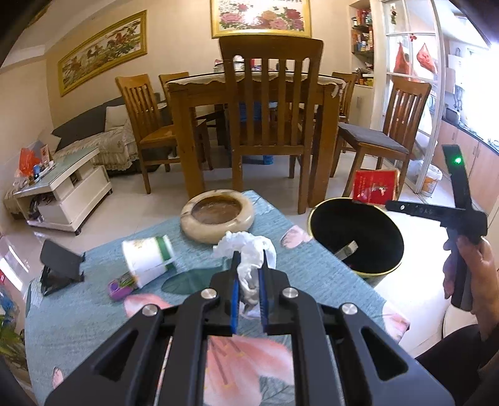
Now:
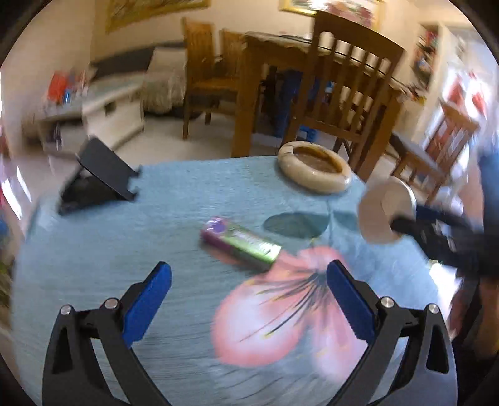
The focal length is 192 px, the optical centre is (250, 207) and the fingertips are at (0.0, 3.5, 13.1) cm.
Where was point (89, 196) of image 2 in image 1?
[56, 281]
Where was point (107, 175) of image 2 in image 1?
[61, 266]
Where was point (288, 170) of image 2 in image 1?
[186, 231]
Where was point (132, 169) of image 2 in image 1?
[80, 256]
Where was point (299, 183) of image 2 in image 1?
[196, 240]
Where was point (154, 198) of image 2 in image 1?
[94, 277]
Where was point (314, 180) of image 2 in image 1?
[205, 235]
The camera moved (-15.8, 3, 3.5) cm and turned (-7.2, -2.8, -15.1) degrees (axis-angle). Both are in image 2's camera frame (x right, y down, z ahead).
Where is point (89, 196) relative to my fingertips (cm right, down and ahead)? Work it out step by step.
Match in image 1: (56, 281)
Lens distortion: too large to triangulate
Estimated depth ≈ 19.2 cm
Right of the camera ≈ -21.8 cm
Down from the camera ≈ -1.5 cm
From the fingertips = (right, down, depth) - fingertips = (-21.8, -1.5, 19.2) - (0.0, 3.5, 13.1) = (-21.8, -5.0, 6.1) cm
Between the fingers? no
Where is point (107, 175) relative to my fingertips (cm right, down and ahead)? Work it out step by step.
Match in image 1: (61, 266)
Lens distortion: too large to triangulate
Estimated depth ≈ 18.6 cm
Right of the camera ≈ -17.6 cm
Down from the camera ≈ -3.9 cm
From the fingertips = (right, down, depth) - fingertips = (-17.6, -3.9, 18.6) - (0.0, 3.5, 13.1) = (-17.6, -7.4, 5.5) cm
Between the fingers? no
